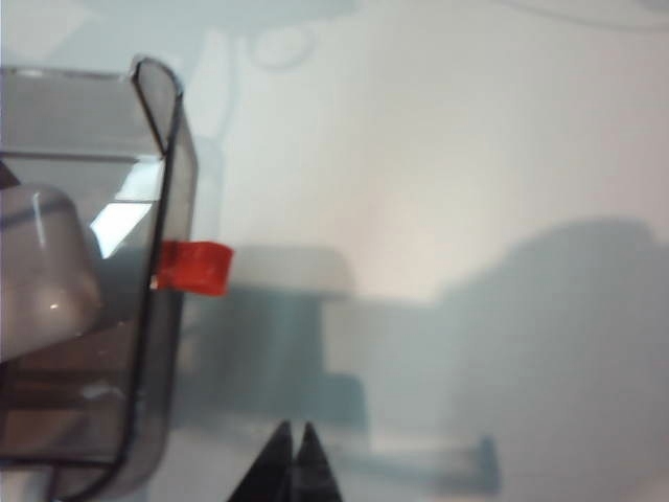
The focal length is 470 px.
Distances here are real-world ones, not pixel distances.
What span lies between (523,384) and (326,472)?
160mm

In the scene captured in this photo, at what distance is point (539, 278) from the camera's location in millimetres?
240

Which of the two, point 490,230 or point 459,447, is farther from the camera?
point 490,230

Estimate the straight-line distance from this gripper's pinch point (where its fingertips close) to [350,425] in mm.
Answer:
112

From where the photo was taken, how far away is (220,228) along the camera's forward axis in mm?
236

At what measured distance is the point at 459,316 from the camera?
8.95 inches

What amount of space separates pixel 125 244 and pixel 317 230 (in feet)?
0.301

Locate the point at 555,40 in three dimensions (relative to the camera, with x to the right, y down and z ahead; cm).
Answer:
(14.3, -14.3, 32.1)

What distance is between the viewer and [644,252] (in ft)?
0.830

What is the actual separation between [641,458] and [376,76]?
24.1cm

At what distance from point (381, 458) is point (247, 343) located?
0.075 m

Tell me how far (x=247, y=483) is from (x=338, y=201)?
18.4 centimetres

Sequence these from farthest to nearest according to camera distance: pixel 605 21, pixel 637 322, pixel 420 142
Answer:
pixel 605 21
pixel 420 142
pixel 637 322

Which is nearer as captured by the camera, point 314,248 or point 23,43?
point 314,248

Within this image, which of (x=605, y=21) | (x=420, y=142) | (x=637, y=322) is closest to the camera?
(x=637, y=322)

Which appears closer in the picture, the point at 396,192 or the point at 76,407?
the point at 76,407

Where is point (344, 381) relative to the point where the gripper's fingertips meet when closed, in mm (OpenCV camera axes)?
(10, 19, 114)

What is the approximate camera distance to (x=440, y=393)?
8.27 inches

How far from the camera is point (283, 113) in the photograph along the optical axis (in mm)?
272

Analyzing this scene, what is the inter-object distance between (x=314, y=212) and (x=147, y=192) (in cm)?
8.4

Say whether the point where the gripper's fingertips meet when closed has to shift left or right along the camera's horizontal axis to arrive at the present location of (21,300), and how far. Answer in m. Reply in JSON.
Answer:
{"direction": "left", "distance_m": 0.081}

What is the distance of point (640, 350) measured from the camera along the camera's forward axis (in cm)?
22.8

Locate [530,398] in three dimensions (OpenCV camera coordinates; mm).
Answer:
(84, 66, 213)

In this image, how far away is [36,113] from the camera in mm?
164

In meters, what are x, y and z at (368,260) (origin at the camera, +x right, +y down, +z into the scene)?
(0.013, 0.004, 0.236)

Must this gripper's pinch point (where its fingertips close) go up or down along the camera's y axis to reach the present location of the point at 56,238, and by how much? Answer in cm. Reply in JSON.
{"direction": "up", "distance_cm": 4.2}

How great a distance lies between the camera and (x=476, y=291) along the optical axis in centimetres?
23.4
